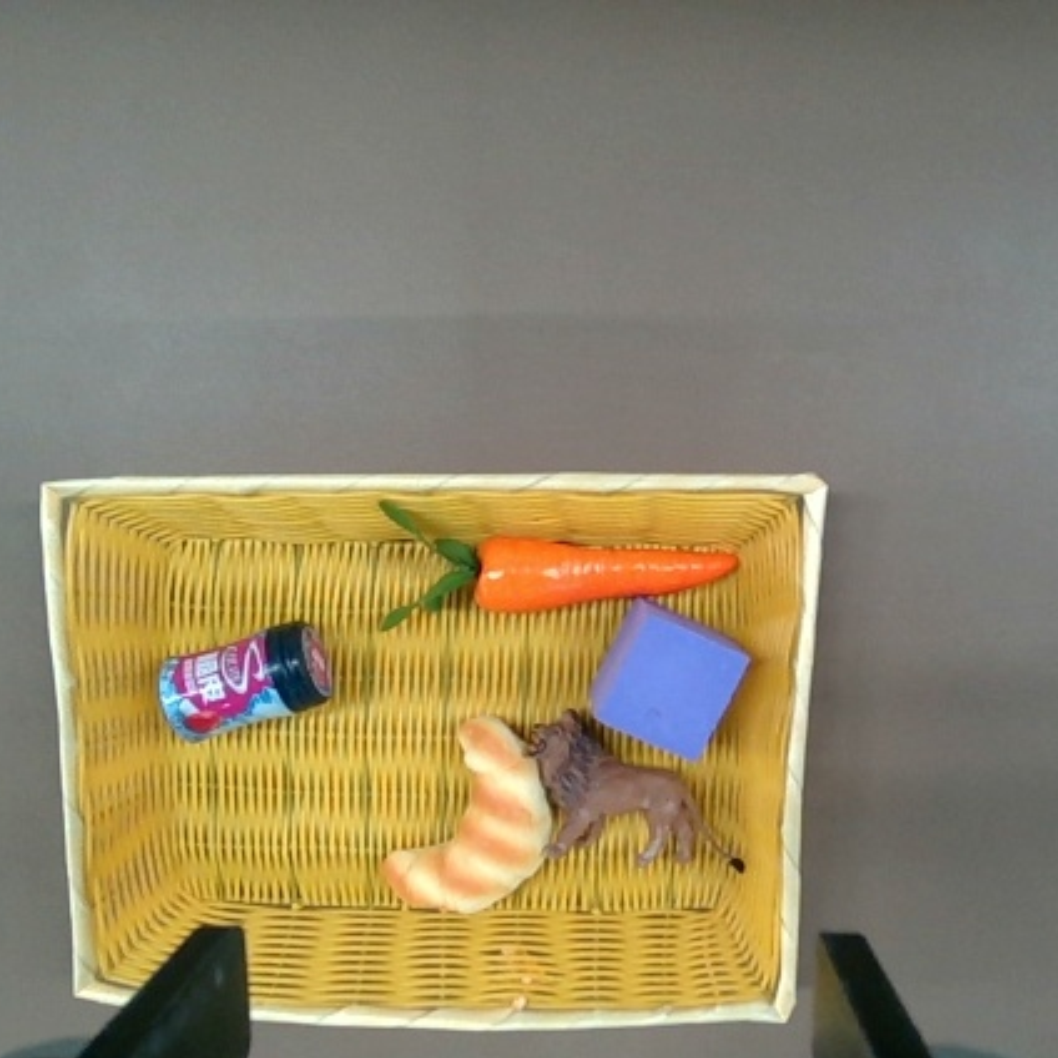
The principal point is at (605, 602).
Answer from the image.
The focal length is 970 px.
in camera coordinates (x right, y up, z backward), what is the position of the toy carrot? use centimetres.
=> -4.6, 1.6, -50.9
